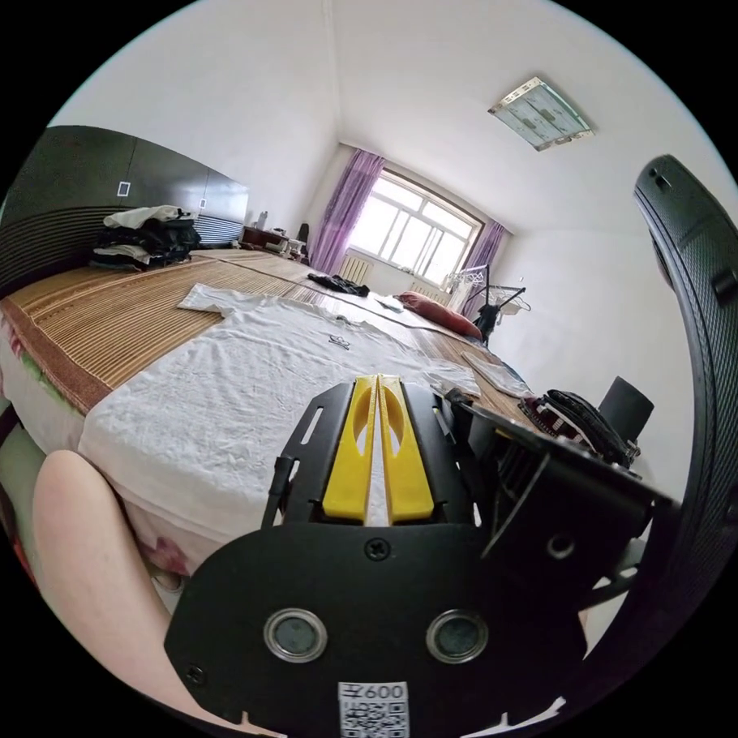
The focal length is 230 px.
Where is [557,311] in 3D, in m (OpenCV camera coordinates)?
(3.277, -1.018, 3.117)

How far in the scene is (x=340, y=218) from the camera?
13.994 ft

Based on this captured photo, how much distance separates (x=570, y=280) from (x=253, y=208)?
4.97 meters

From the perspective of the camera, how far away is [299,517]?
0.190 ft

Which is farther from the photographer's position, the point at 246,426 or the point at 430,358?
the point at 430,358

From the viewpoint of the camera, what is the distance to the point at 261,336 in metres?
0.58

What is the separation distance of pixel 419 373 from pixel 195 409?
69.4cm

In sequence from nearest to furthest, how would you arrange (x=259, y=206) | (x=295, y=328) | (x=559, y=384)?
(x=295, y=328)
(x=259, y=206)
(x=559, y=384)

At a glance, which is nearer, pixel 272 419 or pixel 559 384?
pixel 272 419

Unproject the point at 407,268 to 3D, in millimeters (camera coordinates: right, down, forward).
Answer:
(915, -2404, 5170)

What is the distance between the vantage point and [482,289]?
3.56 m

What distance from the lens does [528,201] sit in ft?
9.63

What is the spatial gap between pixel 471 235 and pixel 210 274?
5.98 meters

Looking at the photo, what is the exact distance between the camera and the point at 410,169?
3890mm

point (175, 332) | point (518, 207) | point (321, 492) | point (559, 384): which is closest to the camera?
point (321, 492)

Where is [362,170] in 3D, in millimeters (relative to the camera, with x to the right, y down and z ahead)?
(-151, -4209, 3816)

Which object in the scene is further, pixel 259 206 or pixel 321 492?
pixel 259 206

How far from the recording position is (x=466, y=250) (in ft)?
16.48

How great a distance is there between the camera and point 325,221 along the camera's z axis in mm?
4265

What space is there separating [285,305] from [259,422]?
667mm

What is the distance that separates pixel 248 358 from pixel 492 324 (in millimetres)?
3627

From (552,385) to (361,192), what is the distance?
517.6cm

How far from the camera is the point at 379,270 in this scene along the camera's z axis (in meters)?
5.08
